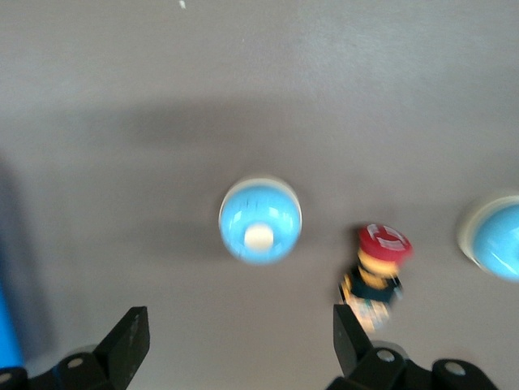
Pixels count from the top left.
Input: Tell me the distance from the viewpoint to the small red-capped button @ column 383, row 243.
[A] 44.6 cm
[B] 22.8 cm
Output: B
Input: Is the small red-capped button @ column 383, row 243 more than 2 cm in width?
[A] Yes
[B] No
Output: A
